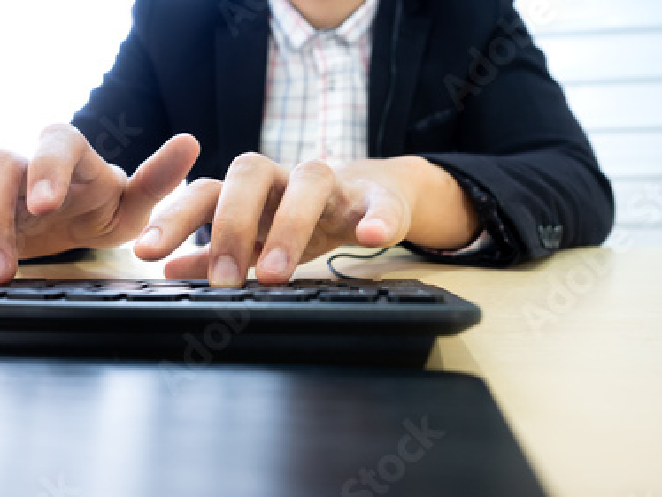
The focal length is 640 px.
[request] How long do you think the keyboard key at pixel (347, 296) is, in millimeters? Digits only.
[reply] 18
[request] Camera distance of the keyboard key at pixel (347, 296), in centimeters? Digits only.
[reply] 20.3
